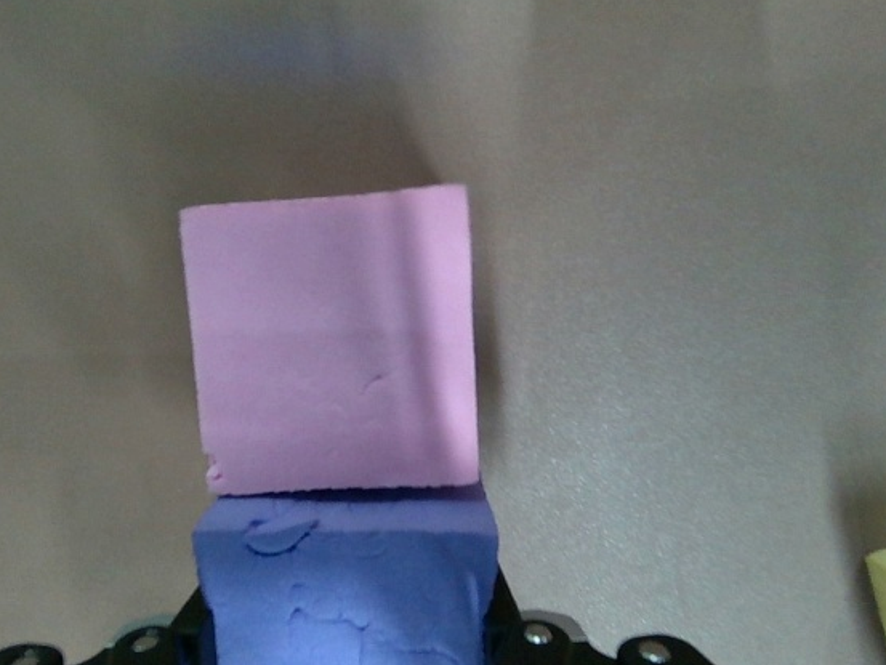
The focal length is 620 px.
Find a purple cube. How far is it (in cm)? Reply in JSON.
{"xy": [348, 593], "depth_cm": 12.8}
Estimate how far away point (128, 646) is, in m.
0.11
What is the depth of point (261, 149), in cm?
18.3
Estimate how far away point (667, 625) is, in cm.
19.5
